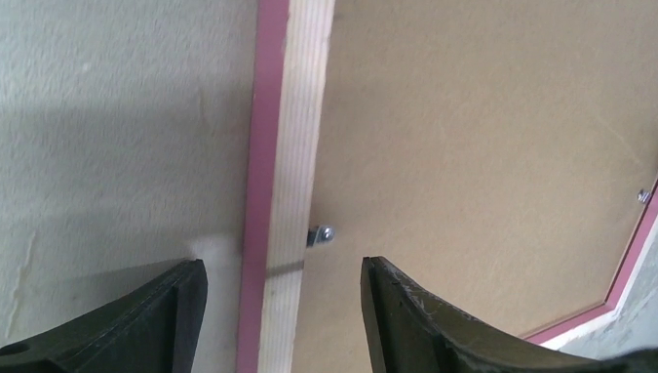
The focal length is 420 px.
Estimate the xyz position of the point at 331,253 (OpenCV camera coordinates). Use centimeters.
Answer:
(0.1, 2.9, 18.1)

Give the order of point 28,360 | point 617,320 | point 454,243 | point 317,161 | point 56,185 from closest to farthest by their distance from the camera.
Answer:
point 28,360 → point 56,185 → point 317,161 → point 454,243 → point 617,320

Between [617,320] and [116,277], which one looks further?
[617,320]

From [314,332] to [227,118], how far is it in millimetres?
109

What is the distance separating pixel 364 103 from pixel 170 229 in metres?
0.085

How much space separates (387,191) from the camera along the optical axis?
0.184 metres

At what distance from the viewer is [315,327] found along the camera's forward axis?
0.629ft

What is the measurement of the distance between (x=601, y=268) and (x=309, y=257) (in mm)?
281

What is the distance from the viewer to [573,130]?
244 mm

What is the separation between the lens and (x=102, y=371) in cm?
7.4

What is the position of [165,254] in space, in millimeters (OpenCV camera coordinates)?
(-56, 23, 139)

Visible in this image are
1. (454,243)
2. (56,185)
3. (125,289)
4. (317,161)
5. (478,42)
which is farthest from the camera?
(454,243)

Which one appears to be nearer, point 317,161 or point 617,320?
point 317,161

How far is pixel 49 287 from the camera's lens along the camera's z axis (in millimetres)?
122

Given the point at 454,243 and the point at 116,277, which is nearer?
the point at 116,277

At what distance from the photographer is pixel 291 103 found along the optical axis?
133 mm

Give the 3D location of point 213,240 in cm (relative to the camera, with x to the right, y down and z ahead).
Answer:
(-4.1, 1.9, 14.8)

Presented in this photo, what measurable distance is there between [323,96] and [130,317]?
0.096 meters

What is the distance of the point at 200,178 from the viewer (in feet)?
0.450

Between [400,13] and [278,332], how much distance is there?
0.430ft

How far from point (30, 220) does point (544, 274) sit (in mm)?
295

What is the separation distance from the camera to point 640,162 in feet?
1.002

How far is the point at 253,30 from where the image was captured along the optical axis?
130 mm
